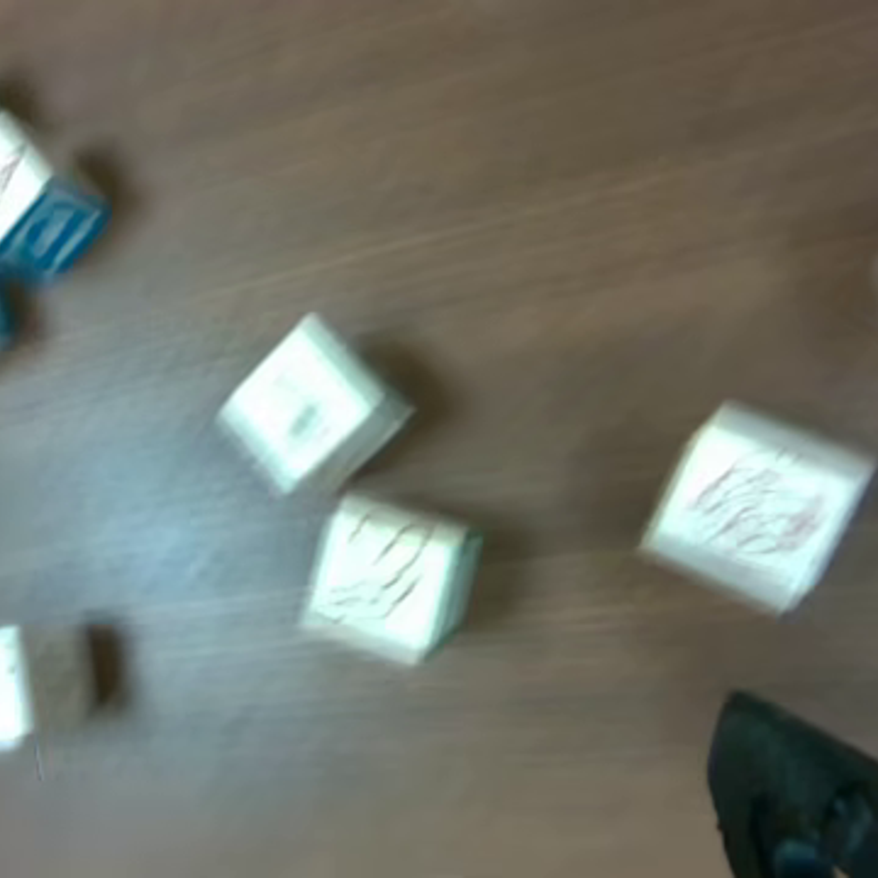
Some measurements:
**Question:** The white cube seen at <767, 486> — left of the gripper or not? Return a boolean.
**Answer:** false

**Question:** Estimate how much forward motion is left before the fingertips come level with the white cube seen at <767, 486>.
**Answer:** 69 millimetres

